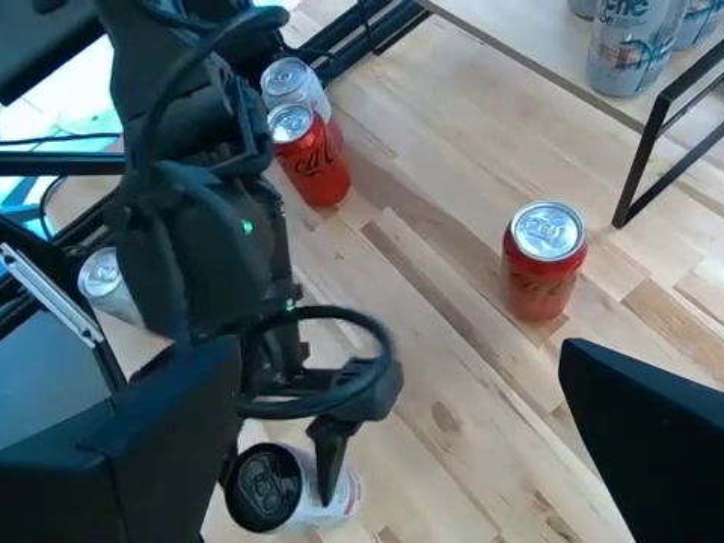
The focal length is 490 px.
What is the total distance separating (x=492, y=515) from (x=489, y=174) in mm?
351

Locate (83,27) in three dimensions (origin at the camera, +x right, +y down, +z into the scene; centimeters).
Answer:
(-47.6, -41.7, 83.0)

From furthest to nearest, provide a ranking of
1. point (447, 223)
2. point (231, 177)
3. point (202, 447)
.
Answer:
point (447, 223)
point (231, 177)
point (202, 447)

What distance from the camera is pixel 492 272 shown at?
50.5 cm

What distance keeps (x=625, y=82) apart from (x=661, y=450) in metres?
0.37

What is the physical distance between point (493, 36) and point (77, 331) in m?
0.57

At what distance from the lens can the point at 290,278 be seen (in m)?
0.30

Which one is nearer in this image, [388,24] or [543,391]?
[543,391]

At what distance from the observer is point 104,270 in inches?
18.71

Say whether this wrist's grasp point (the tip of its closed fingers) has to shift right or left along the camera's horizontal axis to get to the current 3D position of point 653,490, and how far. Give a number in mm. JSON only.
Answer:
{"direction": "right", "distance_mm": 36}

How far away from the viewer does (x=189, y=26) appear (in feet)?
0.88

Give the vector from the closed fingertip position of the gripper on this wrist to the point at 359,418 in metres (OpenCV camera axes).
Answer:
(-0.013, 0.065, 0.166)

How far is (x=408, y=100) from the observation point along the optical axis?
636 mm

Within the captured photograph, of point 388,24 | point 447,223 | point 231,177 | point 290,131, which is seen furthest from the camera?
point 388,24

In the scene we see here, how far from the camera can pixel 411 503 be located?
0.43 m

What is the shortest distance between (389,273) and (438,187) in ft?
0.39

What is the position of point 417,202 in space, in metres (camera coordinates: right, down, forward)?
(0.064, -0.079, 0.564)

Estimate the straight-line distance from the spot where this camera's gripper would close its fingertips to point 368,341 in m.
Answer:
0.40

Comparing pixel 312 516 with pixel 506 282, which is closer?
pixel 312 516

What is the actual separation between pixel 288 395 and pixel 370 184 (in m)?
0.35

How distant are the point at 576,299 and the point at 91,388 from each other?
0.57 m

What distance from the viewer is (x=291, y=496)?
30.6cm

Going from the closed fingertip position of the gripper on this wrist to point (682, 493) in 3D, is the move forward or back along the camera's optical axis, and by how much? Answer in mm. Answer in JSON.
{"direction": "back", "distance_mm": 37}

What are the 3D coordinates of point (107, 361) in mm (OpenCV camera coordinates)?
(-303, 107, 581)

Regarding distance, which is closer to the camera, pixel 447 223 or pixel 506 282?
pixel 506 282

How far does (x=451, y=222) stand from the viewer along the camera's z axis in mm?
542

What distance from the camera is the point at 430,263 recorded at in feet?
1.73
